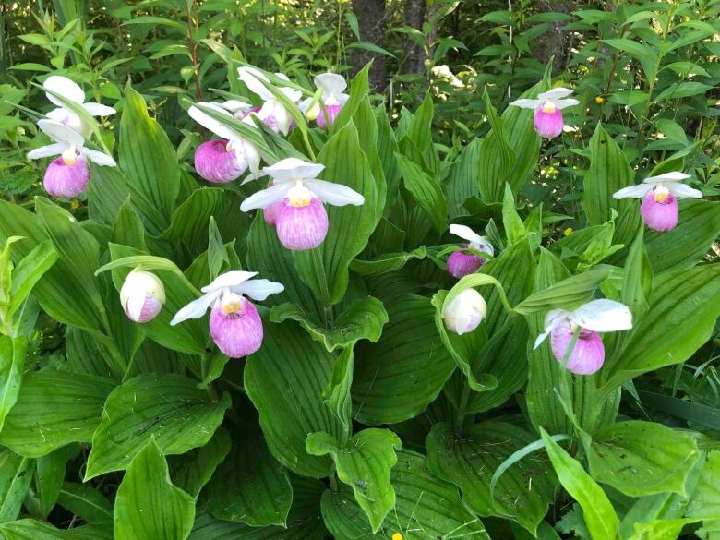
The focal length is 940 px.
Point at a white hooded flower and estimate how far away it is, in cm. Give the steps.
Location: (67, 146)
Edges: (38, 126), (116, 163)
Apparent size = √((116 - 38)² + (163 - 126)²) = 86 px
Real size ≈ 7.8 cm
Depth = focal length · real size / apparent size = 940 · 7.8 / 86 = 85.3 cm
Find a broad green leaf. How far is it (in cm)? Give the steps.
Location: (341, 218)
Edges: (324, 303), (354, 126)
Apparent size = √((354 - 324)² + (303 - 126)²) = 180 px
Real size ≈ 15.8 cm
Depth = focal length · real size / apparent size = 940 · 15.8 / 180 = 82.5 cm
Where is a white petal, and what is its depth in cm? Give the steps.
Location: (334, 193)
Edges: (303, 183), (364, 201)
Apparent size = √((364 - 303)² + (201 - 183)²) = 64 px
Real size ≈ 5.1 cm
Depth = focal length · real size / apparent size = 940 · 5.1 / 64 = 74.9 cm
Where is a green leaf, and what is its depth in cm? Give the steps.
Location: (292, 396)
Edges: (281, 324), (306, 475)
Apparent size = √((306 - 281)² + (475 - 324)²) = 153 px
Real size ≈ 13.4 cm
Depth = focal length · real size / apparent size = 940 · 13.4 / 153 = 82.3 cm
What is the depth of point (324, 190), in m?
0.76
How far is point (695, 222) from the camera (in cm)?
95.2
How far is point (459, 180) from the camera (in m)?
1.06
